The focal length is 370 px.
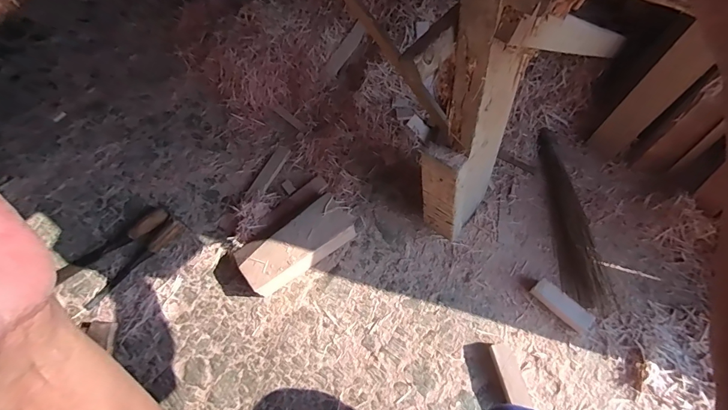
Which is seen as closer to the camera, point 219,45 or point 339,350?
point 339,350

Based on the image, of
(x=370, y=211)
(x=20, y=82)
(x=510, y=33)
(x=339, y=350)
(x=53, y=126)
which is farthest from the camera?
(x=20, y=82)

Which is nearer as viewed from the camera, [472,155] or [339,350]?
[472,155]

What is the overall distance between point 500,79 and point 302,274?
555mm

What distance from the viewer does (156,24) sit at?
3.957 feet

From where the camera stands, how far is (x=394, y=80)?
3.141 ft

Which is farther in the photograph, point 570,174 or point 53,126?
point 53,126

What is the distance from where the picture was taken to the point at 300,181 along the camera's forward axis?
94.8 centimetres

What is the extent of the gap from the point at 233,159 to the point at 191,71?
336mm

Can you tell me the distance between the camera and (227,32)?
1.027 meters

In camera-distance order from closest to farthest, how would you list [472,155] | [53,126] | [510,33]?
[510,33] → [472,155] → [53,126]

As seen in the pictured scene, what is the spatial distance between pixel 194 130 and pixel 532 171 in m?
0.895

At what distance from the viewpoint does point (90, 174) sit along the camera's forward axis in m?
0.963

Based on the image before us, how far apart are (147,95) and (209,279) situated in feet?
2.044

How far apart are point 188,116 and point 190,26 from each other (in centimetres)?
28.9

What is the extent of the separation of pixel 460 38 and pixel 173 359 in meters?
0.767

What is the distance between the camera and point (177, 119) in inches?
41.46

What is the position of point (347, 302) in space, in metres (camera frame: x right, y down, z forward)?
(-0.035, 0.207, 0.793)

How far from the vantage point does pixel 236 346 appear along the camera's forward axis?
0.759 meters

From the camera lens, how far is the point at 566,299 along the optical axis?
2.384ft

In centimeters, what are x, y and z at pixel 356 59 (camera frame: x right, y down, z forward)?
(-1.8, -39.3, 101.4)

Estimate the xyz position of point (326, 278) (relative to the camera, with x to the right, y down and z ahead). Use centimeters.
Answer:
(-8.2, 16.1, 82.0)

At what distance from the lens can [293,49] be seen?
1015mm
